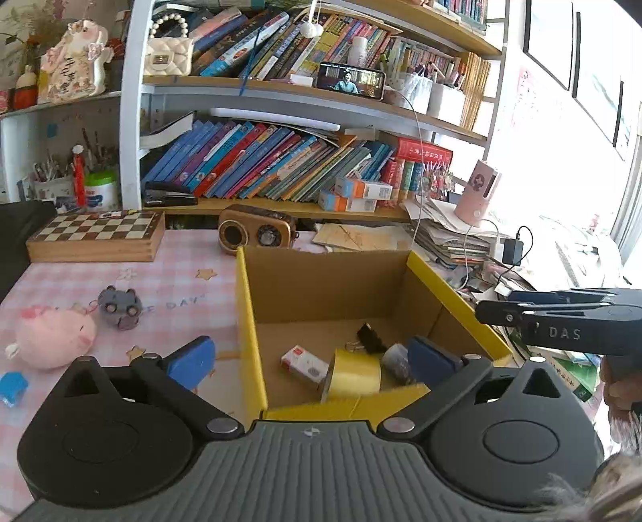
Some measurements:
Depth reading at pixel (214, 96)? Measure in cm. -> 65.2
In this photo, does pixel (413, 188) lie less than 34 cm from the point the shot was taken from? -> nope
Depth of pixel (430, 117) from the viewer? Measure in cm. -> 63.7
